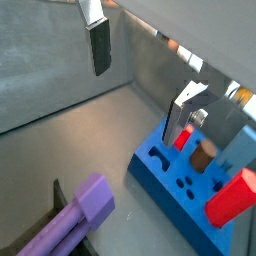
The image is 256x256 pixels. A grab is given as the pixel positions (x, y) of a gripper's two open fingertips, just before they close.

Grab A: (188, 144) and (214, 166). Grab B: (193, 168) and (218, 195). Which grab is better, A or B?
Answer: A

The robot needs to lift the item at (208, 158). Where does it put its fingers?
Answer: [[191, 146], [211, 170]]

